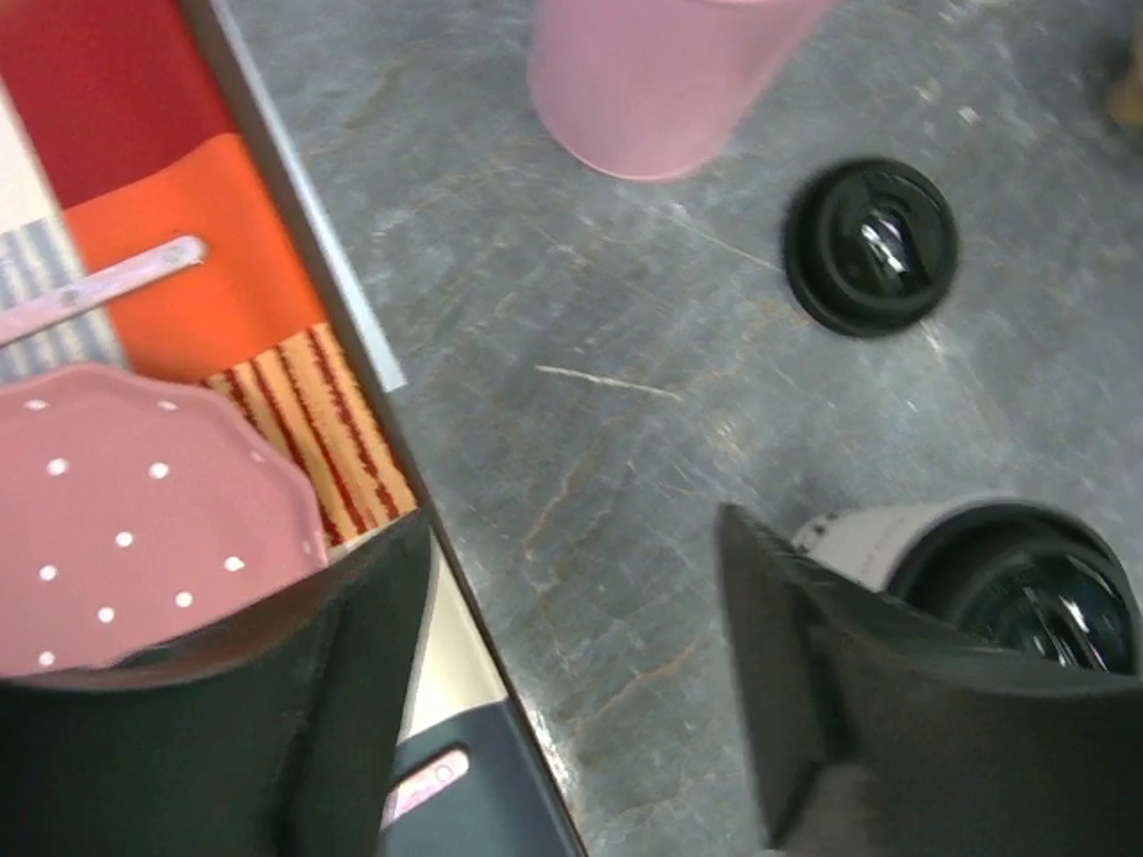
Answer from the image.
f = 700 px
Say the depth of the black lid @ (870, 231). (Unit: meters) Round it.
0.33 meters from the camera.

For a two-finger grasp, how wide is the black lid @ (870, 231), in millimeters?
Around 81 millimeters across.

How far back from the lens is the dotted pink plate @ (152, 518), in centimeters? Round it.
Depth: 30 centimeters.

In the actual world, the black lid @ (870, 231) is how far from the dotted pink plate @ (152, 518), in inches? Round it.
14 inches or so.

